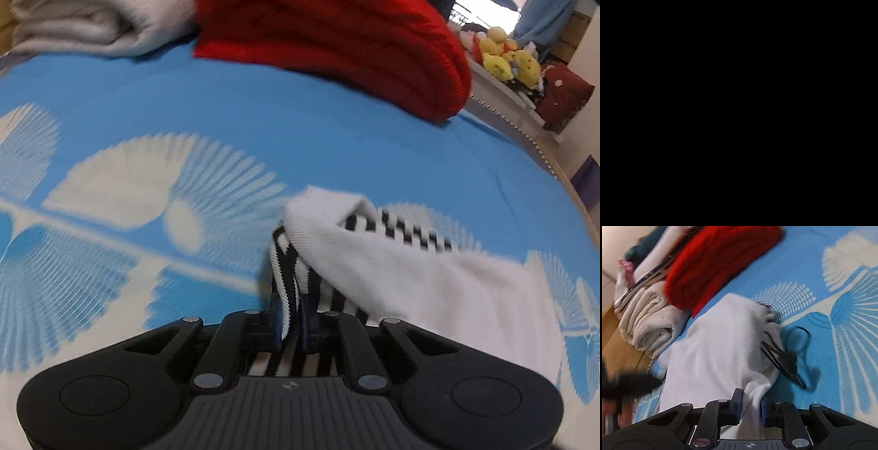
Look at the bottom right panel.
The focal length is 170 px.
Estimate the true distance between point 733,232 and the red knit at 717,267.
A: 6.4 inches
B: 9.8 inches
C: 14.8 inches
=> A
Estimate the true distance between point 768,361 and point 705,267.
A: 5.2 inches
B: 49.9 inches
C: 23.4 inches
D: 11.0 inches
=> C
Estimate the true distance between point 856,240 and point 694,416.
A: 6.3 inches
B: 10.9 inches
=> B
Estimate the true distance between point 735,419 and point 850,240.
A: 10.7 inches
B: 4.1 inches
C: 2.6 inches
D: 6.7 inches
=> A
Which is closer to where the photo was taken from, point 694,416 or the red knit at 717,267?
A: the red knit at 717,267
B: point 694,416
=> B
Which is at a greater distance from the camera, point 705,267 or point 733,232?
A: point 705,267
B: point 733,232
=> A
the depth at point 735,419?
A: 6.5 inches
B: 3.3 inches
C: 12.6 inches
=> B
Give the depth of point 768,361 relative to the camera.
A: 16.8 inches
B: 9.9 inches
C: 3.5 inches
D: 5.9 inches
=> D
